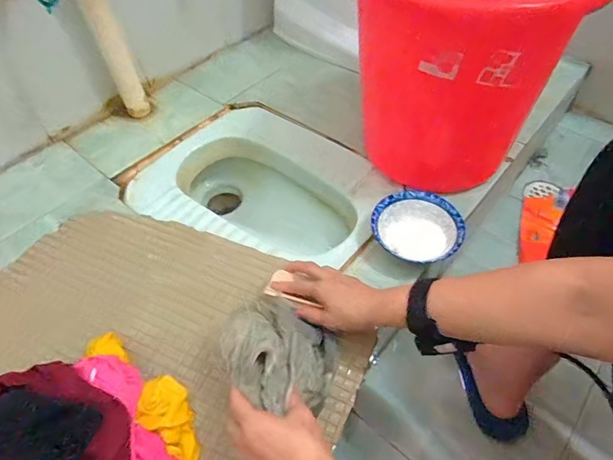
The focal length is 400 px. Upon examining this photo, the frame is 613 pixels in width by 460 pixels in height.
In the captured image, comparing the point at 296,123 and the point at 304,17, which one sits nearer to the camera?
the point at 296,123

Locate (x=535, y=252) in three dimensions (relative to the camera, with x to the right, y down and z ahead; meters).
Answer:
(0.451, 0.044, 0.760)

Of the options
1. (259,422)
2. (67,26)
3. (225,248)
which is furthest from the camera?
(67,26)

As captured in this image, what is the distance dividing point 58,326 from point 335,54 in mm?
832

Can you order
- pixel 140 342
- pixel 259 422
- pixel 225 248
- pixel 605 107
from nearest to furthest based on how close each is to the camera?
pixel 259 422
pixel 140 342
pixel 225 248
pixel 605 107

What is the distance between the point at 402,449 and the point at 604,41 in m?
0.92

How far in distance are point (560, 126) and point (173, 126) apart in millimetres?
911

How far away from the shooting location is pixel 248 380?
0.43 m

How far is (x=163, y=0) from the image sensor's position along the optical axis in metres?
0.91

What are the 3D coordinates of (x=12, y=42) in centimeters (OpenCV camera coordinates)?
(-53.3, -34.2, 75.0)

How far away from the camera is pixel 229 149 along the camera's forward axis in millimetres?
864

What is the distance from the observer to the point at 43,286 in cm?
64.7

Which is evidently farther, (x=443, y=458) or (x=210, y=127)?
(x=210, y=127)

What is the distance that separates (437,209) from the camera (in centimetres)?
64.8

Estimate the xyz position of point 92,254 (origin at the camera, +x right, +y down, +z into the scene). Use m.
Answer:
(-0.357, 0.040, 0.681)

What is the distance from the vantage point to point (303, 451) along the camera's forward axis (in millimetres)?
351

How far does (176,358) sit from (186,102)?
61.2cm

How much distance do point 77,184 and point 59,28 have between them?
0.29 m

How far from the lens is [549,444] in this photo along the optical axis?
57.2 centimetres

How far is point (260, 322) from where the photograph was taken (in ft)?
1.58

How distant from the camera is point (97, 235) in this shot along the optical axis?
2.294ft

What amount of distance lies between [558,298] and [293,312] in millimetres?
311
